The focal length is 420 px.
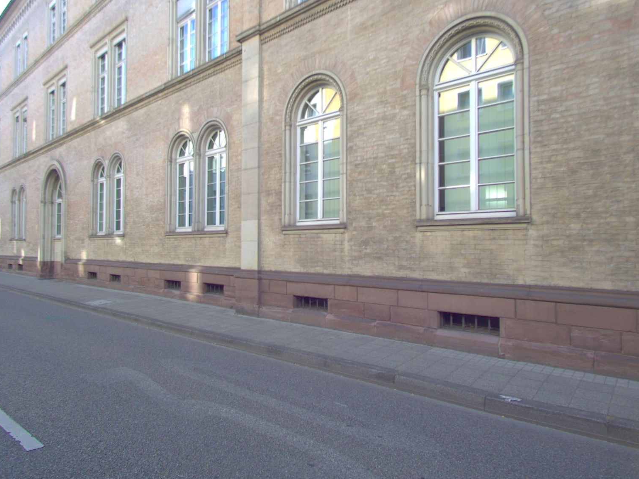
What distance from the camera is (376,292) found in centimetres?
698

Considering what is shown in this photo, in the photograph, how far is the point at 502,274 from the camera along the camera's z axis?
232 inches

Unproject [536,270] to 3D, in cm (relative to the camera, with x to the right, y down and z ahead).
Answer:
(271, 38, 562)

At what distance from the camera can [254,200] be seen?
879 cm

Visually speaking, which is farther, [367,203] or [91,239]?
[91,239]

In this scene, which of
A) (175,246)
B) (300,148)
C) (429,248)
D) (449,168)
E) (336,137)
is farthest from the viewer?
(175,246)

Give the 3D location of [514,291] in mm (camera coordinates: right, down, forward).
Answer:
(2514, 652, 5760)

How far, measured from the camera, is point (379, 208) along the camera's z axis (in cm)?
704

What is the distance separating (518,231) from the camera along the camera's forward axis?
578cm

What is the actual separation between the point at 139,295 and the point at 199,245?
3072 millimetres

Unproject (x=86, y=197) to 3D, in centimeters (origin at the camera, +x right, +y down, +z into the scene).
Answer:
(-880, -152, 1525)

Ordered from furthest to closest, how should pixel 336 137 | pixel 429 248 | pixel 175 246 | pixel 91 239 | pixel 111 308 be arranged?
pixel 91 239
pixel 175 246
pixel 111 308
pixel 336 137
pixel 429 248

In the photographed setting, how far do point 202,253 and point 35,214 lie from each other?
1371cm

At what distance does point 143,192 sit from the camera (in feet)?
41.2

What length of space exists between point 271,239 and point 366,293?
247 cm

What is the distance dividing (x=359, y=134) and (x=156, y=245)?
747 centimetres

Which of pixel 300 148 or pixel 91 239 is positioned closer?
pixel 300 148

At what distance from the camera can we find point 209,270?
1026 cm

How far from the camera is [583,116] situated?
210 inches

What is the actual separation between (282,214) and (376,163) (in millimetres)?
2259

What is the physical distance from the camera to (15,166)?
69.5 feet

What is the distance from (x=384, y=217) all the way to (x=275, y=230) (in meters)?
2.47

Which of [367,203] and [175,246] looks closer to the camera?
[367,203]
